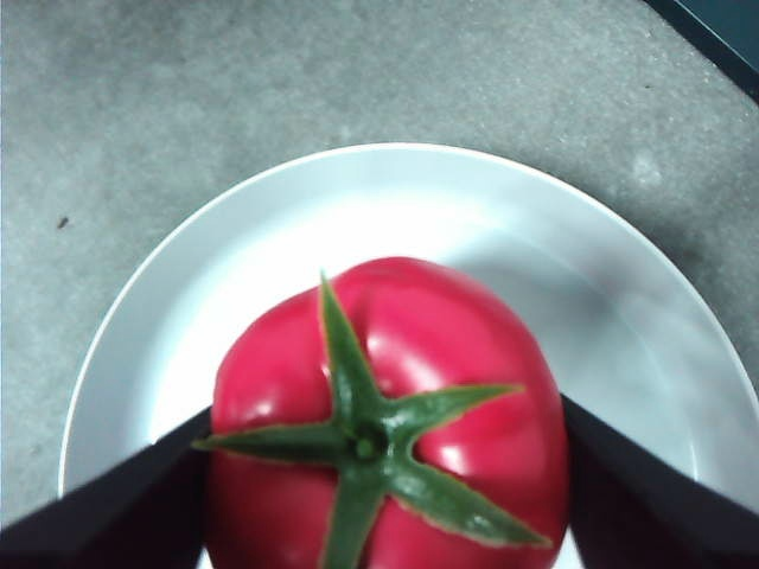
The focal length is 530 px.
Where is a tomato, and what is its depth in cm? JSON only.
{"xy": [391, 402], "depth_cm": 8.4}
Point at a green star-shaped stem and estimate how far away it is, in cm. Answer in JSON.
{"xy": [370, 433], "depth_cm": 8.3}
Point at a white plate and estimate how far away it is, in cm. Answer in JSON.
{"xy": [633, 344], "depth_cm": 14.0}
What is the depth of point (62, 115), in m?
0.193
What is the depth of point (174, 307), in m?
0.164
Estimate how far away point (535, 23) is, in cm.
16.1
